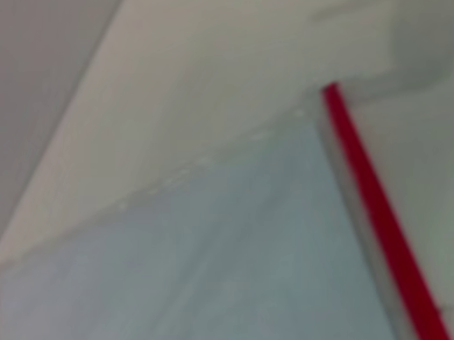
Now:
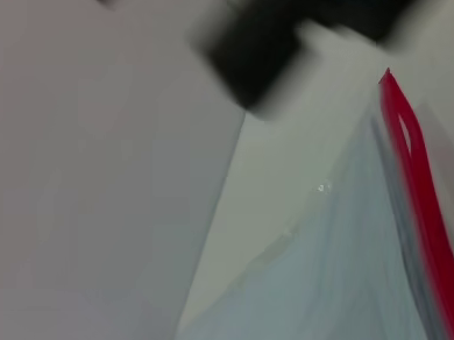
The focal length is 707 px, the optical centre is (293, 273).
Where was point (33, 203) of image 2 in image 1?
out of view
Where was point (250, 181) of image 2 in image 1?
[114, 86]
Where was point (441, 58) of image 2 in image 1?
[341, 33]
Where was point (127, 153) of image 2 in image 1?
out of view
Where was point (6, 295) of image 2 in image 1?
out of view
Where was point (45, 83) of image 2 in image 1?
out of view
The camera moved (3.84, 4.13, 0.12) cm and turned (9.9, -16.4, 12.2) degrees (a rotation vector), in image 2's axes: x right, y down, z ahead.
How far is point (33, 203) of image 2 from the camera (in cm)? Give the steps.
In image 1: out of view, so can't triangulate
Depth ≈ 41.3 cm
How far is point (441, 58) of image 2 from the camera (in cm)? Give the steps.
In image 1: (341, 33)
Lens distortion: small
Corrected for the turn = (341, 33) rotated by (-9.9, 16.4, -12.2) degrees = (505, 128)
Parallax in y = 128 - 58 = 70 px
Pixels from centre = 128 - 273 = -145 px
Depth = (focal length * move down - pixels from centre * move ahead) / parallax = (707 * 4.13 - (-145) * 0.12) / 70 = (2919.91 - (-17.4)) / 70 = 2937.31 / 70 = 42.0 cm
